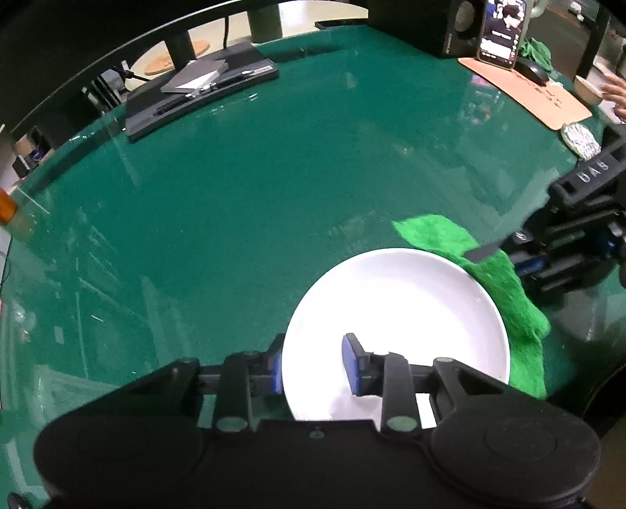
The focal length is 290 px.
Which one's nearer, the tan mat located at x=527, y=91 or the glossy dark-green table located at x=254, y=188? the glossy dark-green table
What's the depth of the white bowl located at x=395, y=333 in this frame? 15.1 cm
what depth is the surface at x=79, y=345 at 18.4 cm
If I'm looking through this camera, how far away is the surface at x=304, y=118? 27.6 cm
